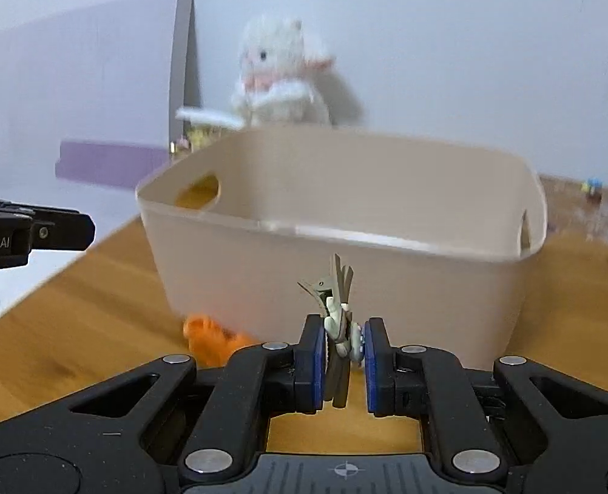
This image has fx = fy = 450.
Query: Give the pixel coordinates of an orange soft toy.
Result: [215, 336]
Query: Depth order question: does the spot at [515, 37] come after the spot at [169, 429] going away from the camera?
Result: Yep
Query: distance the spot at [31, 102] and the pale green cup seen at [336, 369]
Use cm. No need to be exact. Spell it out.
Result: Pale green cup not found
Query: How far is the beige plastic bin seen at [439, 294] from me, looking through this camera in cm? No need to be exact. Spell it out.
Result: Twenty-five centimetres
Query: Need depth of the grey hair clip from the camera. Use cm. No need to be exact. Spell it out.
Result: Thirteen centimetres
